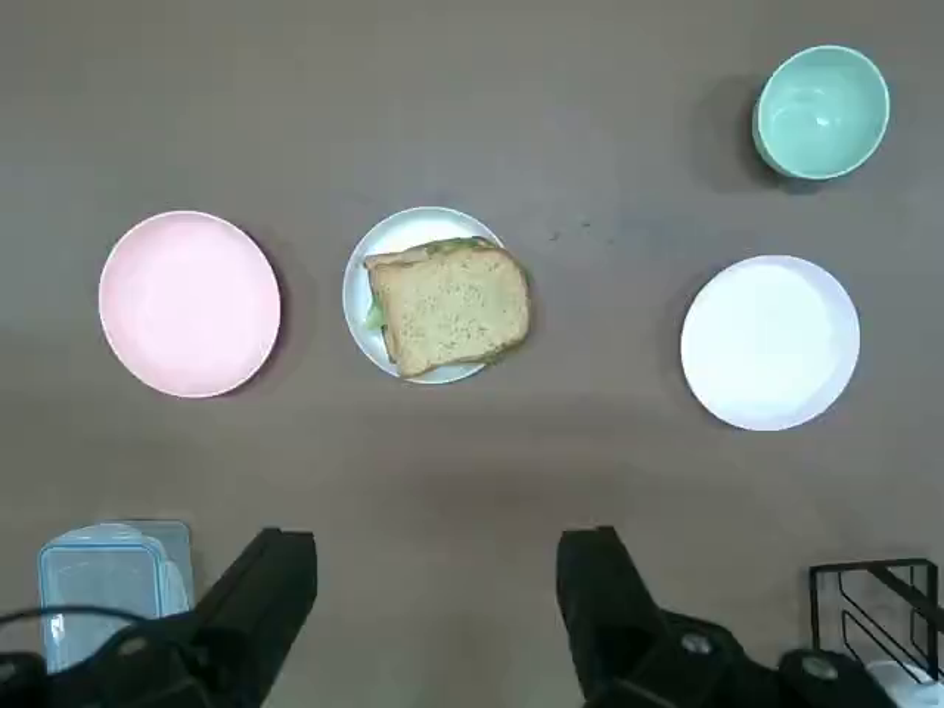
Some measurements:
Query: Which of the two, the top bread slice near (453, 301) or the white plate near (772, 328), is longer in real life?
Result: The white plate.
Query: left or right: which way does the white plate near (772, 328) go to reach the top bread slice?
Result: Left.
